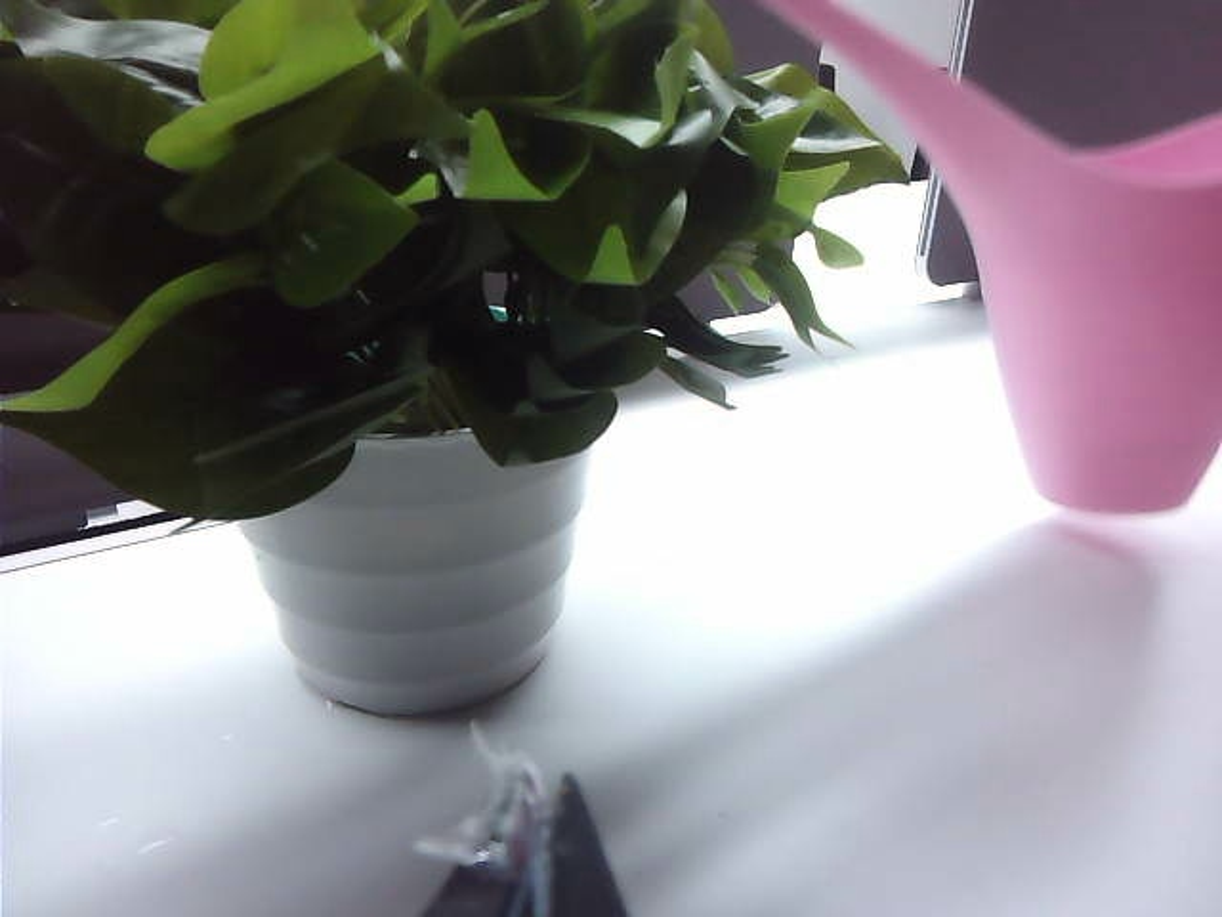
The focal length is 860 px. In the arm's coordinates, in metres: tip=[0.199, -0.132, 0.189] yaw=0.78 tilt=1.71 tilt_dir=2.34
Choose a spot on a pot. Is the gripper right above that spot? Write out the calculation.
Pot: pixel (413, 581)
Spot straight below the gripper: below the picture
Gap right in the picture: about -0.070 m
Gap up in the picture: about 0.199 m
Picture right, in the arm's axes = (cos(yaw), sin(yaw)) = (cos(0.78), sin(0.78)) = (0.711, 0.703)
Picture up, in the arm's axes = (-sin(yaw), cos(yaw)) = (-0.703, 0.711)
Move = gap right * picture right + gap up * picture up = -0.070 * (0.711, 0.703) + 0.199 * (-0.703, 0.711) = (-0.190, 0.092) m
Target = tip + move = (0.199, -0.132) + (-0.190, 0.092) = (0.009, -0.040) m
Distance to move = sqrt((-0.190)^2 + 0.092^2) = 0.211 m
Lined up (within 0.02 m)? 0.211 >= 0.02, so no
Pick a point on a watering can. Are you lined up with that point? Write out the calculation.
Watering can: pixel (1096, 363)
Spot straight below the gripper: below the picture
Gap right in the picture: about 0.237 m
Gap up in the picture: about 0.342 m
Picture right, in the arm's axes = (cos(yaw), sin(yaw)) = (cos(0.78), sin(0.78)) = (0.711, 0.703)
Picture up, in the arm's axes = (-sin(yaw), cos(yaw)) = (-0.703, 0.711)
Move = gap right * picture right + gap up * picture up = 0.237 * (0.711, 0.703) + 0.342 * (-0.703, 0.711) = (-0.072, 0.410) m
Target = tip + move = (0.199, -0.132) + (-0.072, 0.410) = (0.127, 0.278) m
Distance to move = sqrt((-0.072)^2 + 0.410^2) = 0.416 m
Lined up (within 0.02 m)? 0.416 >= 0.02, so no
